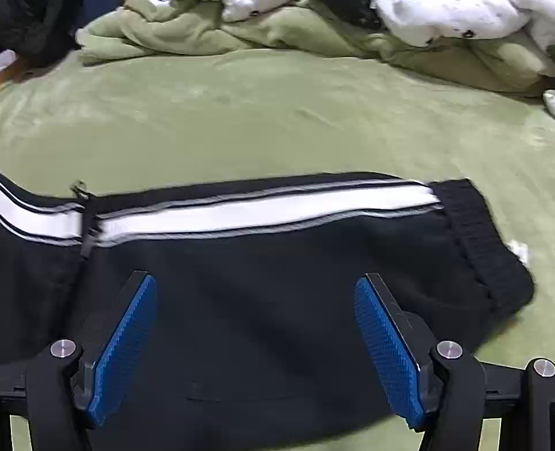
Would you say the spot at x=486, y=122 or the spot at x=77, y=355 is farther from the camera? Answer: The spot at x=486, y=122
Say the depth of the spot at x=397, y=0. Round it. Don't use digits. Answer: Fifty-three centimetres
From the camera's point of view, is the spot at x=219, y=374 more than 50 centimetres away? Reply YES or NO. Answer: NO
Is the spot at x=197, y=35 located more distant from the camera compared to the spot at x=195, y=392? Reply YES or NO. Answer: YES
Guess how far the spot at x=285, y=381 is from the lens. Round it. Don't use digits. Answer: Twenty-four centimetres
